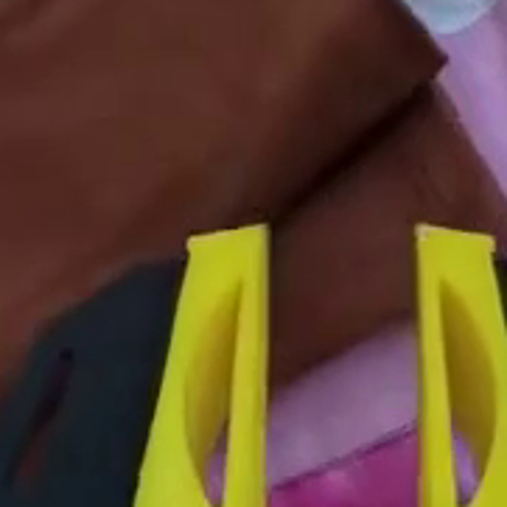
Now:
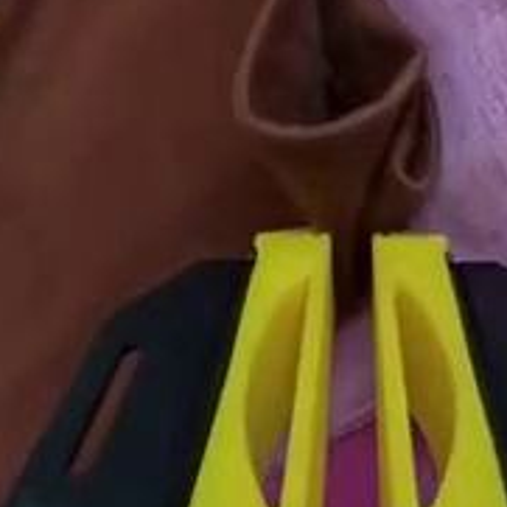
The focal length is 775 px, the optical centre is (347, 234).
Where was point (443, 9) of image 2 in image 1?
out of view
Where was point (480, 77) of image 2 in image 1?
out of view
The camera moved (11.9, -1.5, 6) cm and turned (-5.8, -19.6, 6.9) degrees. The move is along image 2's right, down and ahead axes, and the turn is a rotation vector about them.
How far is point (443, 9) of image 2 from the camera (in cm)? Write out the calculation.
In image 1: out of view, so can't triangulate
Depth by eye ≈ 17.7 cm
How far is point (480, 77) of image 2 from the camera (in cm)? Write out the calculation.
In image 1: out of view, so can't triangulate
Depth by eye ≈ 16.7 cm
